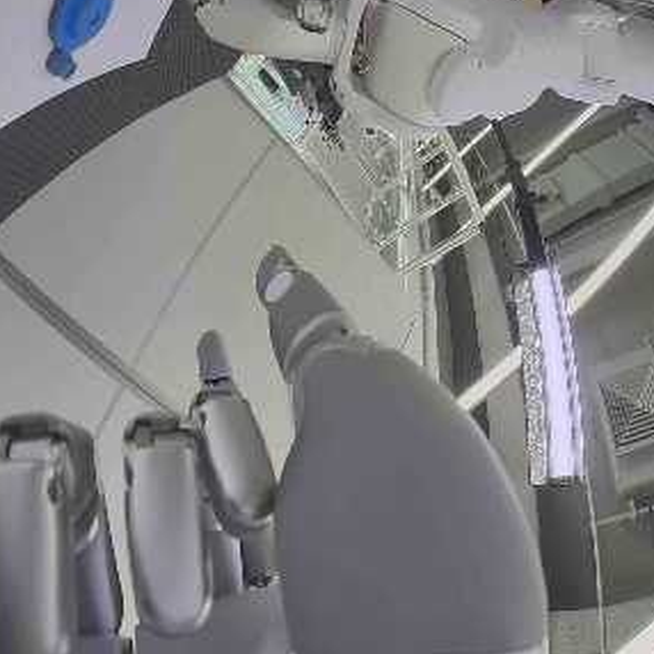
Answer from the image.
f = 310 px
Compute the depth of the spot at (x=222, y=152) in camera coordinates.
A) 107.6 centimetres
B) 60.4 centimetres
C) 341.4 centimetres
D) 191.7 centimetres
A

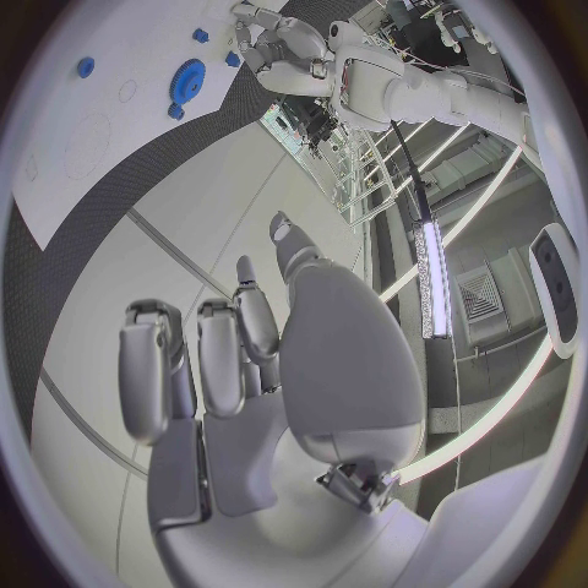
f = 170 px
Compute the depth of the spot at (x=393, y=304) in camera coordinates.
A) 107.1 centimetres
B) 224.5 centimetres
B

